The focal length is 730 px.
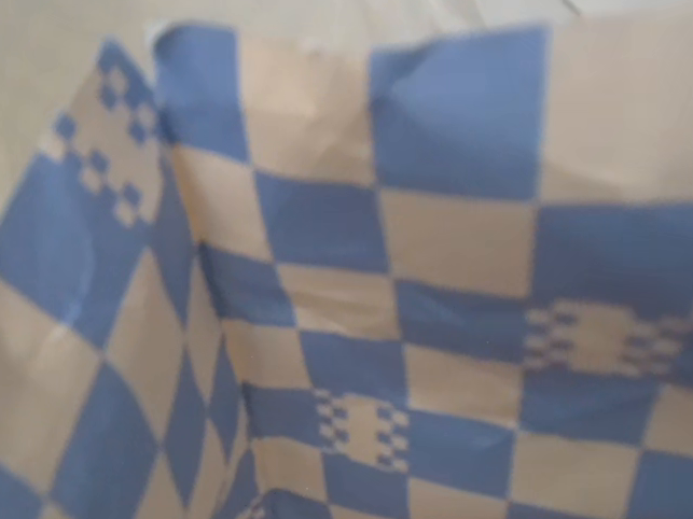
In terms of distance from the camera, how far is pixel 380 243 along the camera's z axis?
72 mm

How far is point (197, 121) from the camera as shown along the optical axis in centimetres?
6.5

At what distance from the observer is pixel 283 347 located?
0.268 ft

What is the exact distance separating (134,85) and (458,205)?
1.19 inches

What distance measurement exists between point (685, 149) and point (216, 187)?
0.122ft

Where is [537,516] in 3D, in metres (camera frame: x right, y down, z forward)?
(0.022, 0.030, 0.095)

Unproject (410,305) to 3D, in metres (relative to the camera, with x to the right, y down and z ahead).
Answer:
(0.005, 0.005, 0.076)

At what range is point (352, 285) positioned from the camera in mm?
75

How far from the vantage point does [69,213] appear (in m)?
0.059

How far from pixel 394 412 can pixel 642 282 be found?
29 mm

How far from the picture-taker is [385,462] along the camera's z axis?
0.092 metres

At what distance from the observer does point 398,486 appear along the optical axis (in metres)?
0.095

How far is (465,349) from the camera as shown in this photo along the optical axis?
0.079 metres

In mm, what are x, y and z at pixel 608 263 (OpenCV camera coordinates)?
(21, 1, 69)

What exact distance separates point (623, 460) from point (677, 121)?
39 mm

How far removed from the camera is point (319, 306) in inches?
3.05
